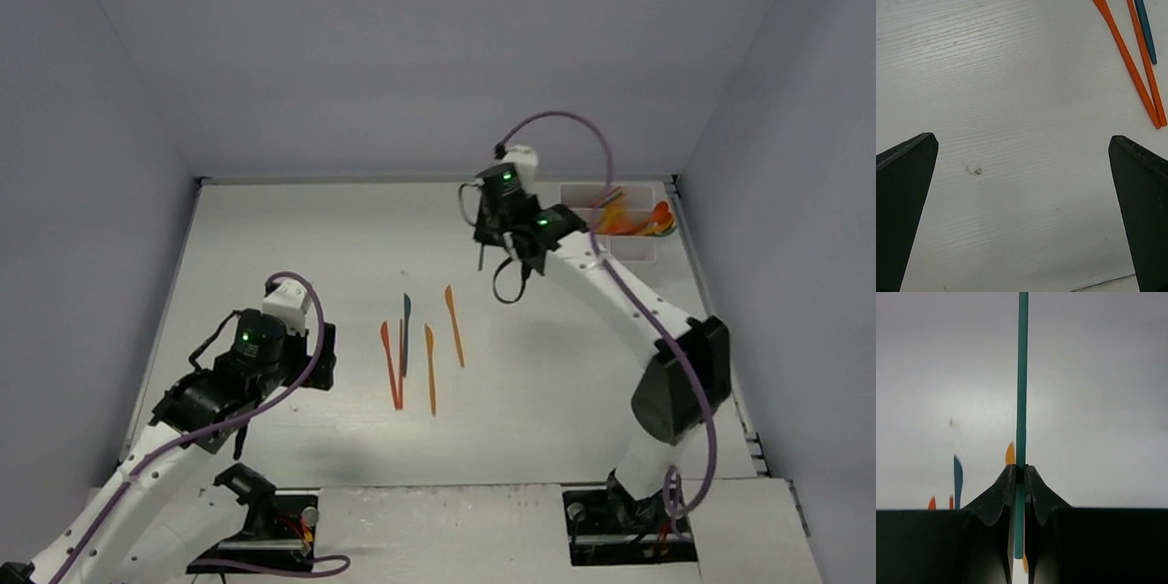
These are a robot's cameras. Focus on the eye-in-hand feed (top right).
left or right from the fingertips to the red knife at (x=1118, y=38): right
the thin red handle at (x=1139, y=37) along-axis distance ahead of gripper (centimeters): 17.0
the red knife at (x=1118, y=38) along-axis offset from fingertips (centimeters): 16.7
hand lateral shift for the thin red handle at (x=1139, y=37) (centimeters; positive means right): +11.0
